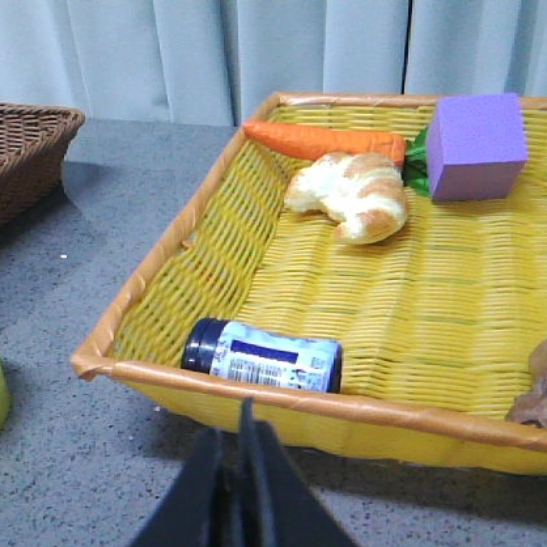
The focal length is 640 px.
**Which horizontal direction in the image must a gripper holding the purple cube @ (476, 144) go to deliver it to the carrot, right or left?**
left

**Which side of the carrot, right or left from the camera's view, can a gripper come in from sideways with no risk of bumping the purple cube @ (476, 144)?**
left

**Scanning the photo from its left edge to its right, does the centre come before or after the yellow basket @ (439, 310)?**
before

